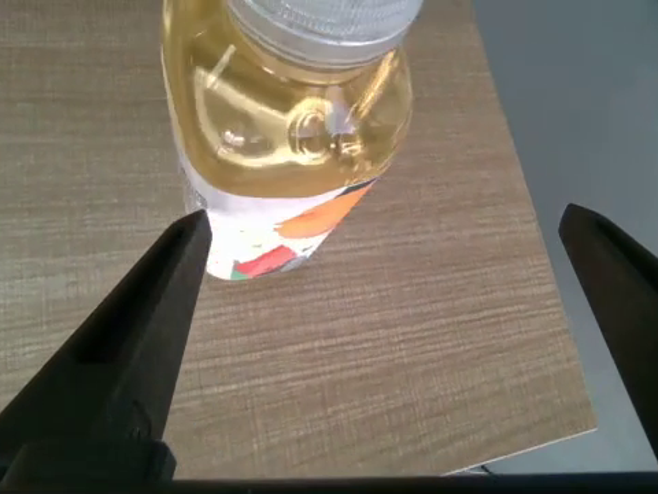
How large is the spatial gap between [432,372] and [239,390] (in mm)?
99

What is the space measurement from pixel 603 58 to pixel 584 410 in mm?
1557

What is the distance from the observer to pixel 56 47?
0.802ft

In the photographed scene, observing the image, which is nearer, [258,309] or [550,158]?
[258,309]

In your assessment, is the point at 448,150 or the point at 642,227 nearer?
the point at 448,150

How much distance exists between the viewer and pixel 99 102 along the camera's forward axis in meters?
0.240

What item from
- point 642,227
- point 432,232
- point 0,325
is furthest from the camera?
point 642,227

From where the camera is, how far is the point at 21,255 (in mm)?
212

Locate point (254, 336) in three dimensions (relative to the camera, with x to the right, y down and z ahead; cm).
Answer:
(-3.6, 4.4, 22.1)

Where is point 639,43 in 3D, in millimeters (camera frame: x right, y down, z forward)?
(1067, -700, 1455)

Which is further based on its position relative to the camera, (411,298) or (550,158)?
(550,158)

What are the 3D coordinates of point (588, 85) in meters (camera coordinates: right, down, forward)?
(0.822, -0.511, 1.352)

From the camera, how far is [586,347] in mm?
1112

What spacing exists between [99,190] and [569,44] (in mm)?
1591

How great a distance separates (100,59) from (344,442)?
241mm

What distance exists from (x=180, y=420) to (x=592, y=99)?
1.544 meters

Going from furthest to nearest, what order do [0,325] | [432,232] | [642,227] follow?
[642,227] > [432,232] > [0,325]

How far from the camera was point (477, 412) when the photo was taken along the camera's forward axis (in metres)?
0.231

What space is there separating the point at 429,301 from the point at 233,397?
0.113 meters

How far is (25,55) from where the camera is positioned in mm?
240

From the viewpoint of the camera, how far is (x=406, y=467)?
0.715ft

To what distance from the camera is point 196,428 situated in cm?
20.5

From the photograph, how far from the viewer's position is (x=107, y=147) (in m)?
0.233
